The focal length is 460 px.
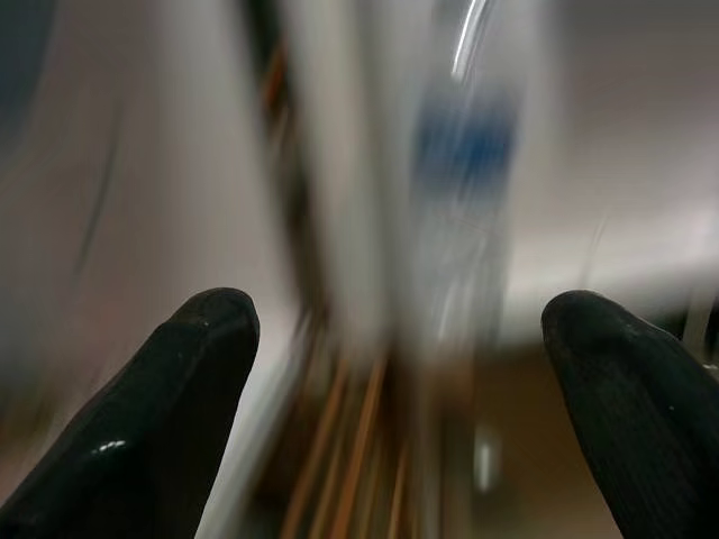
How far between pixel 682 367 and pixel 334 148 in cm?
25.9

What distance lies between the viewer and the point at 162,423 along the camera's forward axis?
6.1cm

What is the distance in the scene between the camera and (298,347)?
37.6 centimetres

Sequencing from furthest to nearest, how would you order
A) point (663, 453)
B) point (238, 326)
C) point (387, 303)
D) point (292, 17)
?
point (387, 303) → point (292, 17) → point (238, 326) → point (663, 453)

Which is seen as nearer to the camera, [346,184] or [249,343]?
[249,343]

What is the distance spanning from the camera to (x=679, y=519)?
6.2cm

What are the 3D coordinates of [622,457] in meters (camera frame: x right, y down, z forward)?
(0.041, 0.029, 0.072)

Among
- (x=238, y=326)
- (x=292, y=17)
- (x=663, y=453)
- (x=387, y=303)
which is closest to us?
(x=663, y=453)

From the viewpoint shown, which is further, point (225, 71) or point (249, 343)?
point (225, 71)

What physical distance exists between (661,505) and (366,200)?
26.3 cm

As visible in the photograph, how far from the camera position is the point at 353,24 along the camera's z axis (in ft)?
0.938

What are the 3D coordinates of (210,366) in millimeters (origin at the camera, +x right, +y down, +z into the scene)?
(-25, 16, 73)

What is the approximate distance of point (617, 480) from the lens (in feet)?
0.242

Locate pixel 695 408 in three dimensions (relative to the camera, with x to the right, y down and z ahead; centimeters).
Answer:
(4.4, 1.8, 6.1)

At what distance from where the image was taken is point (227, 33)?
0.284m

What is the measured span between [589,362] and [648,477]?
20 mm

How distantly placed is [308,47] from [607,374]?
0.261 metres

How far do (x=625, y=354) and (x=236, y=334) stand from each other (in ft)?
0.218

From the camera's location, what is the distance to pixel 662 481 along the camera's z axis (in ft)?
0.210

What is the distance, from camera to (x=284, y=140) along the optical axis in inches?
12.04

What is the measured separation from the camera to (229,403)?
83 millimetres

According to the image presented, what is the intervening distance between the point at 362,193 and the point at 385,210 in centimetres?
2.1

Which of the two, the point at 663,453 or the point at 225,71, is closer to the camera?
the point at 663,453
